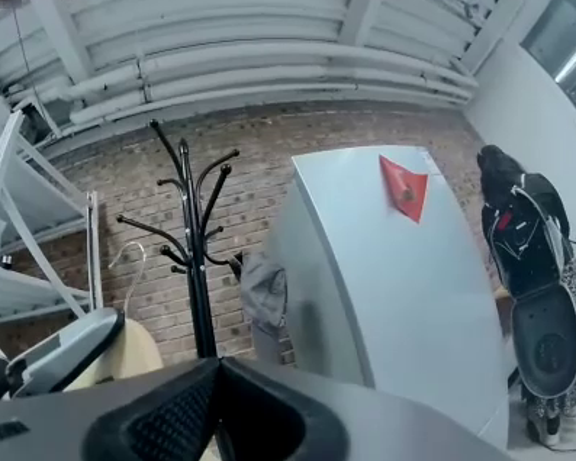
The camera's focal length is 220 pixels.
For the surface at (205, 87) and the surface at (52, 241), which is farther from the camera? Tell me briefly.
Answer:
The surface at (205, 87) is farther.
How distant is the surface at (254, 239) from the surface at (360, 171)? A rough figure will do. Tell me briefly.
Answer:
That's roughly 657 mm.
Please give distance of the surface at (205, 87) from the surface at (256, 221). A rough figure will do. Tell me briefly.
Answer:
I'd say 884 mm.
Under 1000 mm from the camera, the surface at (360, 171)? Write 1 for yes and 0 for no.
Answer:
1
